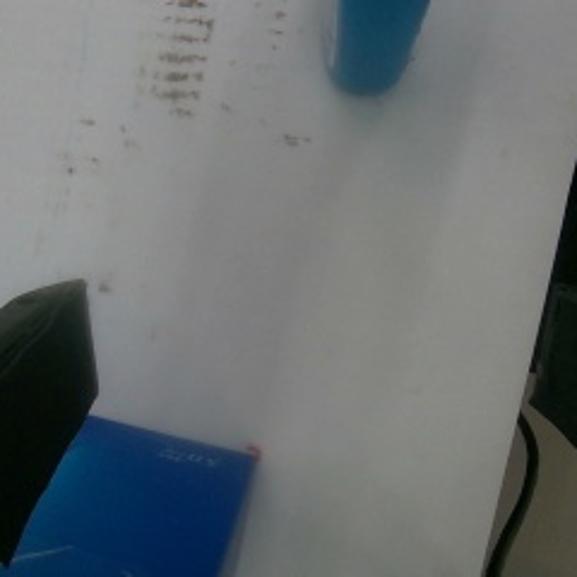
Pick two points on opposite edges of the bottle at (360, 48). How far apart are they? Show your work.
True span ≈ 4.2 cm
Opposite edges: (328, 48), (409, 48)
Span in pixels = 409 − 328 = 81 px
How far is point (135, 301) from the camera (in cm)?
32.0
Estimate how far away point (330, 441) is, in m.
0.31
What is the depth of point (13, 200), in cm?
32.7
